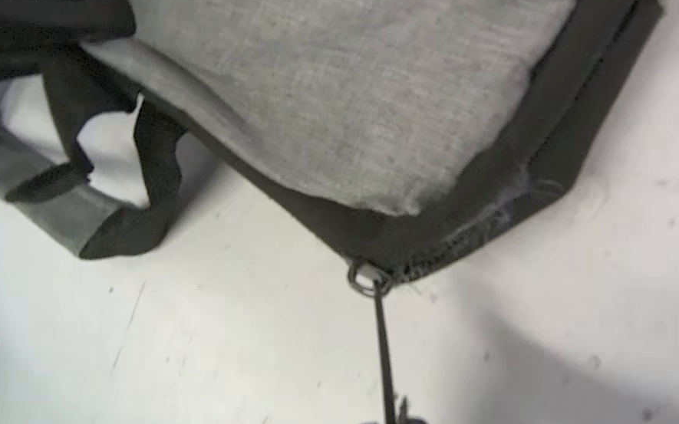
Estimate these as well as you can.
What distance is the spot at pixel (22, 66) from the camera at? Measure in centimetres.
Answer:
15.2
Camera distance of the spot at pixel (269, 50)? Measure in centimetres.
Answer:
12.9
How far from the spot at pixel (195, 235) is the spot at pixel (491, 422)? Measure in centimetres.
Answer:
10.8
